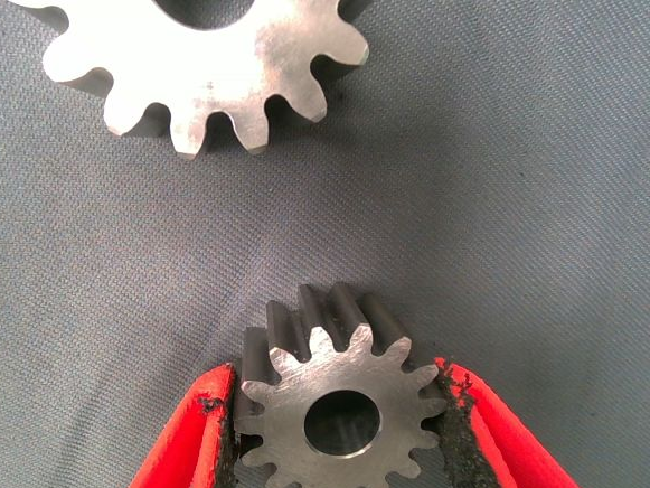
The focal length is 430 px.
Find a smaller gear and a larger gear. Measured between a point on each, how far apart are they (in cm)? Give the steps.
Smaller gear: pixel (337, 419), depth: about 8.8 cm
Larger gear: pixel (208, 62), depth: about 6.0 cm
Difference in the image plane: about 6.3 cm
Depth difference = 8.8 - 6.0 = 2.8 cm
Total distance = sqrt(difference in the image plane^2 + depth difference^2) = sqrt(6.3^2 + 2.8^2) = 6.9 cm
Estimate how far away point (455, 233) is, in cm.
10.3
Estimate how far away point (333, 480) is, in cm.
8.4
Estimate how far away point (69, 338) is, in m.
0.097
